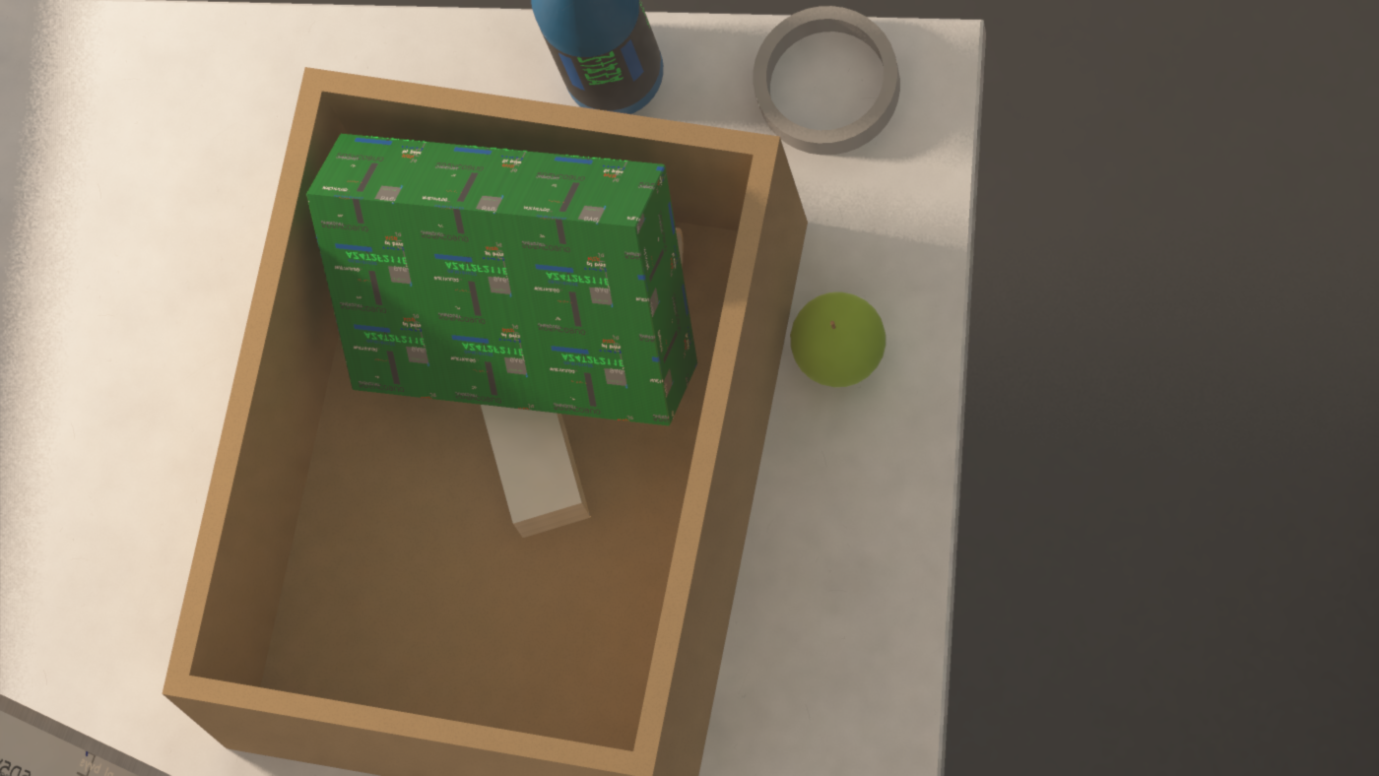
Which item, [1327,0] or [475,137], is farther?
[1327,0]

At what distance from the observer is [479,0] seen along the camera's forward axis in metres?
3.81

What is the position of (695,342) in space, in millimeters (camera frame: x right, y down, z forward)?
(4, -29, 2830)

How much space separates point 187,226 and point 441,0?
952mm

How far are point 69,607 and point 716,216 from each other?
0.48m

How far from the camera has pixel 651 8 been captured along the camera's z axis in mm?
3790

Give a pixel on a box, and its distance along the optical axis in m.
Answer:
(505,278), 2.683 m

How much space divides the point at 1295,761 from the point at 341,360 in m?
1.04

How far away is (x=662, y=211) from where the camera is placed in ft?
8.75

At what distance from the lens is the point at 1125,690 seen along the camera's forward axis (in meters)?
3.58

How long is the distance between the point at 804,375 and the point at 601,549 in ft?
0.56

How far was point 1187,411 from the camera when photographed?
3.63m

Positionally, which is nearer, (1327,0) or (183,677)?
(183,677)

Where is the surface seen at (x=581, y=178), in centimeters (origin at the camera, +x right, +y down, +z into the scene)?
(-6.5, -12.6, 266.3)

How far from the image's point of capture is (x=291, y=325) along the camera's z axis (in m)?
2.74

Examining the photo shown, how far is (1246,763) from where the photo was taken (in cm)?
355.1

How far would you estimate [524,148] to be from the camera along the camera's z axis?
2762 mm

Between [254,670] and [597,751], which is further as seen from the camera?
[254,670]
